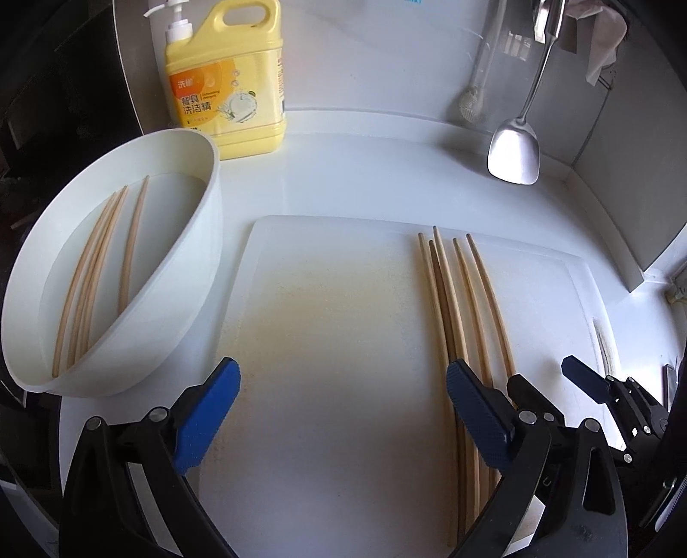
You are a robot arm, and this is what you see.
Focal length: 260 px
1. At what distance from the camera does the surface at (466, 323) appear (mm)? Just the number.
178
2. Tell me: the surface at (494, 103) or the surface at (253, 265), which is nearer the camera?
surface at (253, 265)
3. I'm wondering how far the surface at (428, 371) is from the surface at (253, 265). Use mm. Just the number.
149
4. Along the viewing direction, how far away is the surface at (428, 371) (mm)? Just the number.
159
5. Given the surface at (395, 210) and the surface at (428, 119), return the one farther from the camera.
surface at (428, 119)
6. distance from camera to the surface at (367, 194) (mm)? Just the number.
263
